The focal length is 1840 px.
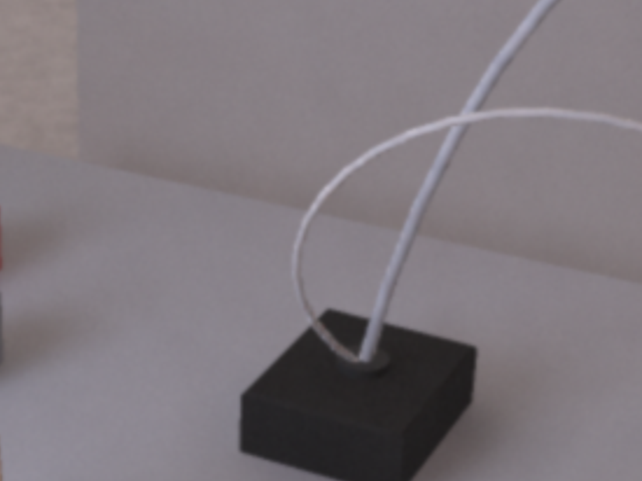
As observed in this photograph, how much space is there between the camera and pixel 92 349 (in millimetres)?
933

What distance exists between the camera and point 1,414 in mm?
872

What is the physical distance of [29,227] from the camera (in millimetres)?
1056

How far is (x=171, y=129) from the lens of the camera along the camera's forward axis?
1280 millimetres

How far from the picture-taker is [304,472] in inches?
33.06

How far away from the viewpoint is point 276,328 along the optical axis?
0.963 metres

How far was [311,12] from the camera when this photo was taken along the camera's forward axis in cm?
120.4

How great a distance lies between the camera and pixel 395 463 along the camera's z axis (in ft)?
2.674

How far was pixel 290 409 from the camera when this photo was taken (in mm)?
828
